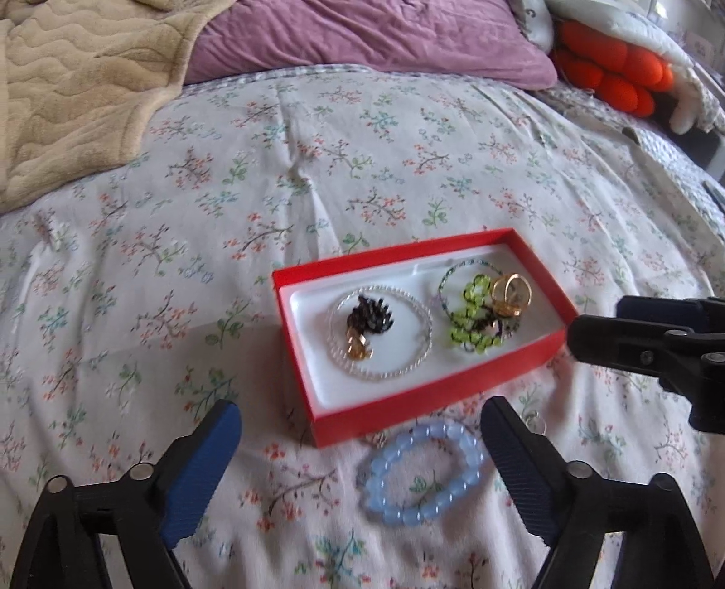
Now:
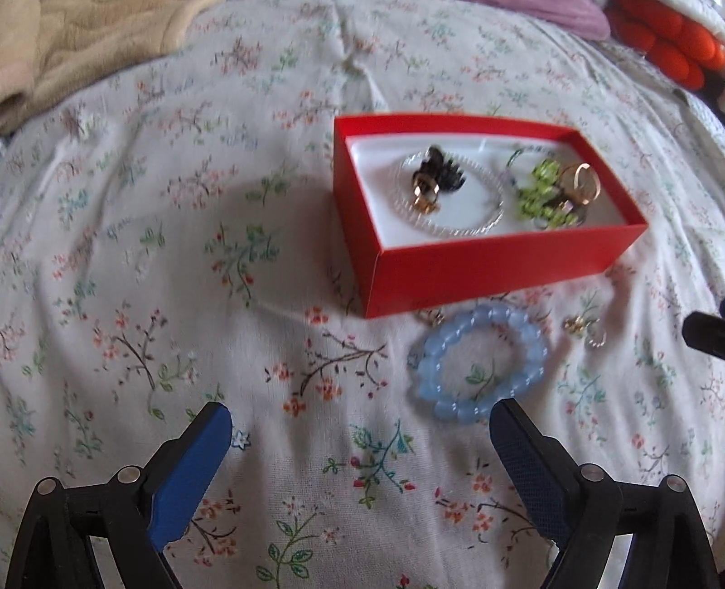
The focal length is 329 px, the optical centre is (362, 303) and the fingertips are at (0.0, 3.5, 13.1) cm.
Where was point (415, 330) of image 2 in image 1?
[361, 453]
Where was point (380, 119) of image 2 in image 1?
[313, 266]
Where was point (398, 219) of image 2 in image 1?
[334, 367]
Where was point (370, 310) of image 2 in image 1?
[319, 442]
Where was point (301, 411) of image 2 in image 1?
[271, 528]
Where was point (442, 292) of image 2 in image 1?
[380, 424]
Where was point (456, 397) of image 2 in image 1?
[401, 505]
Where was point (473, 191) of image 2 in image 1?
[405, 323]
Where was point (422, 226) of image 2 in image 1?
[355, 373]
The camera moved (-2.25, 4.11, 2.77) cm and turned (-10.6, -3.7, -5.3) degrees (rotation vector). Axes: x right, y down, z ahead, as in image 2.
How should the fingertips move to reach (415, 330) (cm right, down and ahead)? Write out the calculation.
Same point in image 1: (361, 453)
Lens distortion: too large to triangulate
Estimated depth ≈ 16.6 cm
Right of the camera = (x − centre x) × depth ÷ focal length = (415 − 362) × 16.6 ÷ 329 = 2.7 cm
Down from the camera = (y − centre y) × depth ÷ focal length = (330 − 303) × 16.6 ÷ 329 = 1.4 cm
Offset = (right, down, depth) − fingertips = (2.7, 1.4, 16.6) − (0.0, 3.5, 13.1) = (2.7, -2.1, 3.5) cm
Between the fingers? no
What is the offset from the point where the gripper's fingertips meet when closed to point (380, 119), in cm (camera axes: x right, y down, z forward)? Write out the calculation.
Same point in image 1: (313, 266)
Lens distortion: too large to triangulate
Estimated depth ≈ 15.7 cm
Right of the camera ≈ 0.9 cm
Down from the camera ≈ -9.9 cm
Offset = (right, down, depth) − fingertips = (0.9, -9.9, 15.7) − (0.0, 3.5, 13.1) = (0.9, -13.4, 2.6) cm
Between the fingers? no
